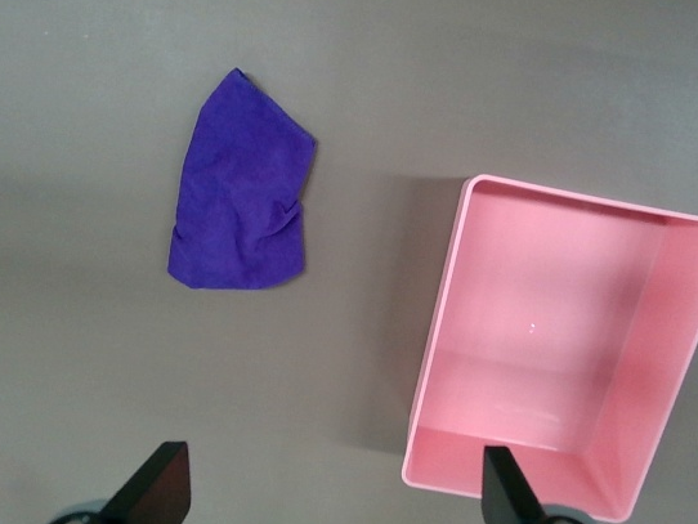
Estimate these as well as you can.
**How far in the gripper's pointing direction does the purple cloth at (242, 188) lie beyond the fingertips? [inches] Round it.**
Still 15 in.

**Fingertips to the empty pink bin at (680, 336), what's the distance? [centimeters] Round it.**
Distance is 44 cm.

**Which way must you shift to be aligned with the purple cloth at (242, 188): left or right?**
Left, I think.

